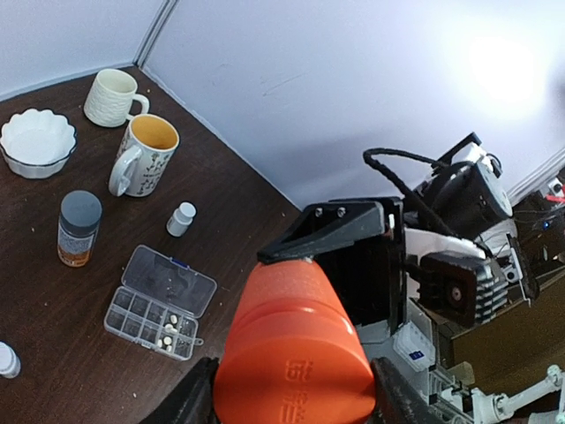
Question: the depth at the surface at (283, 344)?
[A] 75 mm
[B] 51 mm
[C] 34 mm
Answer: [A]

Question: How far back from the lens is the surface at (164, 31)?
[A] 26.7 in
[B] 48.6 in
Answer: [A]

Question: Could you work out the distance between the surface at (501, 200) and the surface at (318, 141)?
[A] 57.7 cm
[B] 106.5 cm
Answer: [A]

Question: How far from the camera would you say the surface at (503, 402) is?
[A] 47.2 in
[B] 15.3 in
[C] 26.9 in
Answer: [C]

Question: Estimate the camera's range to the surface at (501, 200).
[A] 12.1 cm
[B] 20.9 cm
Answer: [B]

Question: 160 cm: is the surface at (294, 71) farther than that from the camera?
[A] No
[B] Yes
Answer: [A]

